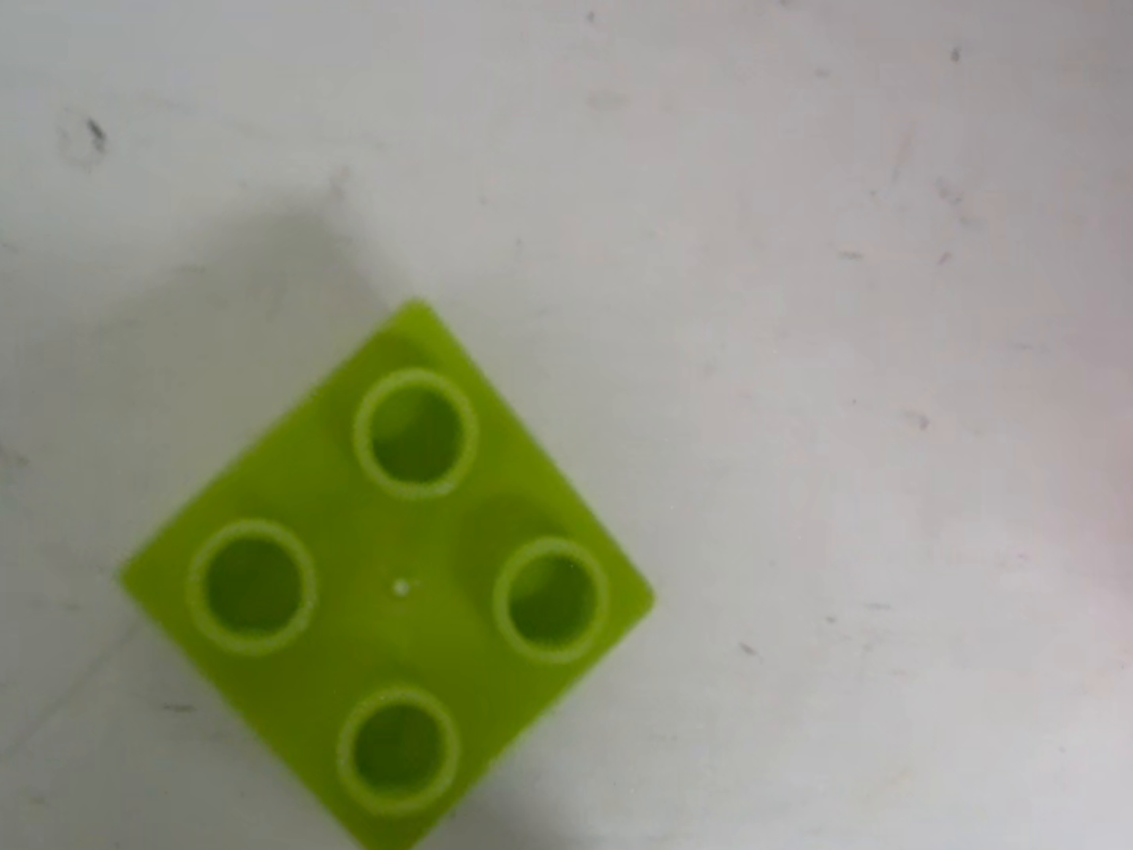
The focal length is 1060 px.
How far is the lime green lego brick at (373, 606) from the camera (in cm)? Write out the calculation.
Actual size ≈ 3.1 cm
Edge pixels: (249, 721), (543, 451)
Size in the image = √((543 - 249)² + (721 - 451)²) = 399 px
Distance from the camera = focal length · actual size / size in the image = 1060 · 3.1 / 399 = 8.2 cm
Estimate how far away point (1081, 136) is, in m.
0.116
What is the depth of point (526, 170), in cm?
10.3
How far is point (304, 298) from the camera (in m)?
0.100
